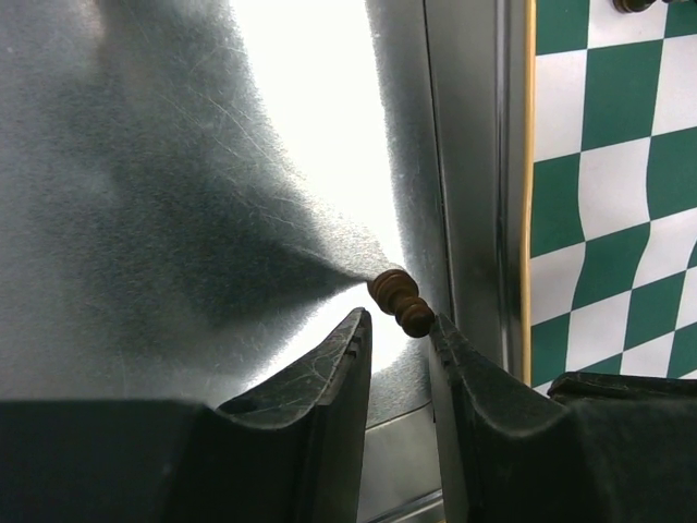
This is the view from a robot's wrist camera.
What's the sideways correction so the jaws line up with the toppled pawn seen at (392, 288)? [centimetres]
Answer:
left by 0.2 cm
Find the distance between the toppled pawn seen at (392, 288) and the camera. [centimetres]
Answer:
15.6 cm
